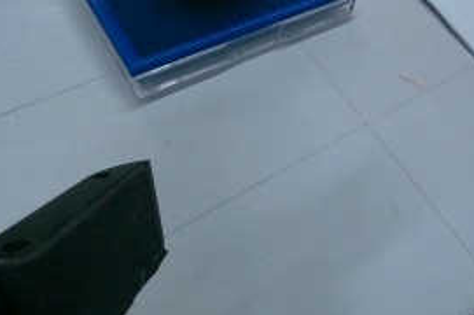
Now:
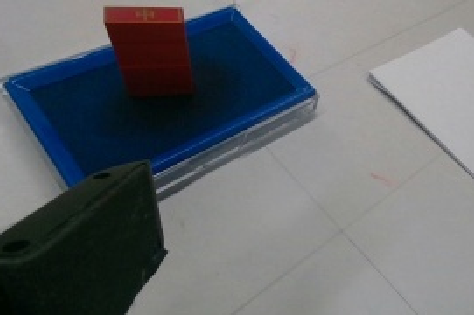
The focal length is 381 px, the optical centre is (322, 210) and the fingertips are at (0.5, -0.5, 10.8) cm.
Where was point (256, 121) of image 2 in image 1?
[293, 13]
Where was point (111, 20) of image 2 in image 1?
out of view
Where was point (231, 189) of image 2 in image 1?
[266, 78]
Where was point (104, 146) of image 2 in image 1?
[152, 24]
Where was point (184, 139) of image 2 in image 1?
[225, 23]
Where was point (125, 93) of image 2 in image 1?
out of view
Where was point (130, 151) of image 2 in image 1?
[173, 31]
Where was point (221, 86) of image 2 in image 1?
out of view
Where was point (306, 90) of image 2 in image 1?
out of view
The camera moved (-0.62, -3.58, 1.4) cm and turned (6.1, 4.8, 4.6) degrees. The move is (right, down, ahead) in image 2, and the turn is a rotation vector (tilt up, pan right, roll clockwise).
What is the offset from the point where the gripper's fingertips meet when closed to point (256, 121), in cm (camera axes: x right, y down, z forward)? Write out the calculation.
Match in image 1: (293, 13)
Lens distortion: small
Corrected for the turn = (293, 13) rotated by (-6.1, -4.8, -4.6) degrees = (249, 64)
Parallax in y = 64 - 121 = -57 px
Pixels from centre = 64 - 210 = -146 px
Depth = (focal length × move down - pixels from centre × move ahead) / parallax = (381 × (-3.58) - (-146) × 1.4) / (-57) = (-1363.98 - (-204.4)) / (-57) = -1159.58 / (-57) = 20.3 cm
Right of the camera = (x - centre x) × depth / focal length = (256 - 322) × 20.3 / 381 = -3.5 cm
Down from the camera = (y - centre y) × depth / focal length = (121 - 210) × 20.3 / 381 = -4.7 cm
From the fingertips = (right, down, depth) - fingertips = (-3.5, -4.7, 20.3) - (0.5, -0.5, 10.8) = (-4.0, -4.2, 9.5) cm
Between the fingers? no
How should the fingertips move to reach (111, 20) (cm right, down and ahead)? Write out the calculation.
Match in image 1: out of view, so can't triangulate
Depth ≈ 16.0 cm
Right of the camera ≈ -9.0 cm
Down from the camera ≈ -8.1 cm
From the fingertips = (right, down, depth) - fingertips = (-9.0, -8.1, 16.0) - (0.5, -0.5, 10.8) = (-9.5, -7.6, 5.2) cm
Between the fingers? no
